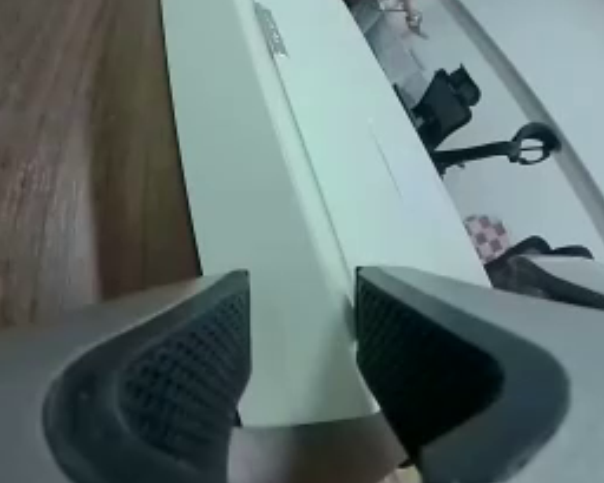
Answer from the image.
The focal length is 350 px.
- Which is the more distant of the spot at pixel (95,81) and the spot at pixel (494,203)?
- the spot at pixel (494,203)
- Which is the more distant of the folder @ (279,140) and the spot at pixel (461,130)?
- the spot at pixel (461,130)
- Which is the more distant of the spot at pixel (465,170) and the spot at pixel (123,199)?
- the spot at pixel (465,170)
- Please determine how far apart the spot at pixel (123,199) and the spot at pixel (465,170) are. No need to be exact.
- approx. 3.26 metres
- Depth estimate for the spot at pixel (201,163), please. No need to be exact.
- approx. 0.14 metres
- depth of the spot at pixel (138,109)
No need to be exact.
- approx. 0.14 metres
